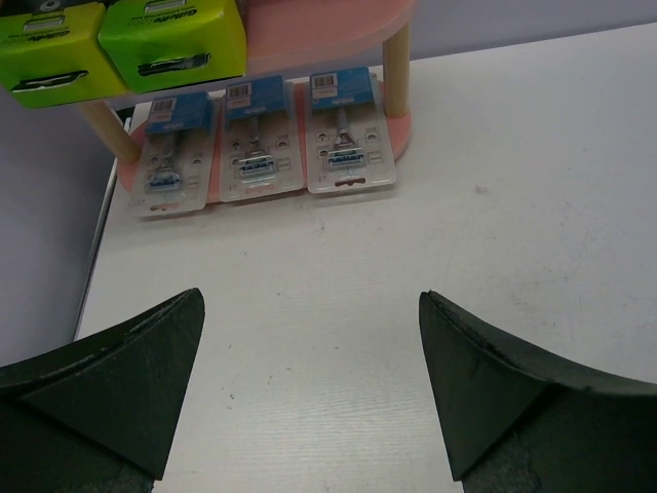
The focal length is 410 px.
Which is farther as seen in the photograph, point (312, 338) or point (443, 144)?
point (443, 144)

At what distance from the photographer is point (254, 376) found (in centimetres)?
40.4

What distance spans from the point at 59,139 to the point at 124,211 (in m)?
0.13

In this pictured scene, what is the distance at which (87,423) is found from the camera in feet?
0.26

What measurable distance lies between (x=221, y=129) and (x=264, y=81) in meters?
0.09

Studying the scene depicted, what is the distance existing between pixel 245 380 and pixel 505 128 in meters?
0.44

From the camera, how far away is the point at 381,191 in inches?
19.52

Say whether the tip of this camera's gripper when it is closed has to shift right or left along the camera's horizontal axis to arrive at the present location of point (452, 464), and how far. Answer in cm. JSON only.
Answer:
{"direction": "right", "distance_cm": 4.1}

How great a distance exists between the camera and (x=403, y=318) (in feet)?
1.35

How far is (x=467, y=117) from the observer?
537 millimetres

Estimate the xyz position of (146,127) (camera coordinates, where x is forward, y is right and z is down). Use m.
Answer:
(0.540, -0.243, -0.166)

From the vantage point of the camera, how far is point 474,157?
50.3cm

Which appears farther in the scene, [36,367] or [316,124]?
[316,124]

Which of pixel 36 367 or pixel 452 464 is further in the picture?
pixel 452 464

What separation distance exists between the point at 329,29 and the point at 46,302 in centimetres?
43.5

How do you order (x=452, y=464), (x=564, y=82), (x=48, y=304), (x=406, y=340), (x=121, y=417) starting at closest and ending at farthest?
(x=121, y=417) < (x=452, y=464) < (x=406, y=340) < (x=48, y=304) < (x=564, y=82)

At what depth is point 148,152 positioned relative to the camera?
1.753ft

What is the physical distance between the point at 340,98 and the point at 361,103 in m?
0.03

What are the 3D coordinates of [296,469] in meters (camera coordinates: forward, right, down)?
(0.357, -0.027, 0.195)

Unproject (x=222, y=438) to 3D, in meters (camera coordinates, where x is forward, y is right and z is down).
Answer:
(0.379, -0.098, 0.177)

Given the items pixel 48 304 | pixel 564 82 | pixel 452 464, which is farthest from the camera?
pixel 564 82

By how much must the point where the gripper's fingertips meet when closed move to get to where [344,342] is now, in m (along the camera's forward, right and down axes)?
(0.260, 0.023, 0.075)

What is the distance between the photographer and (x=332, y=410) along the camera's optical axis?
37.9 centimetres

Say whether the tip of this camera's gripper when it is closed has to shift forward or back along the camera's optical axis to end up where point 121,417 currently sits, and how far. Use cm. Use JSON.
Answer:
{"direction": "back", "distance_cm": 5.8}

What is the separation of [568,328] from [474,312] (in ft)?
0.28

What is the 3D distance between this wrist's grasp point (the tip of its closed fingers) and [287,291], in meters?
0.30

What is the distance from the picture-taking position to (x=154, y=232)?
1.678ft
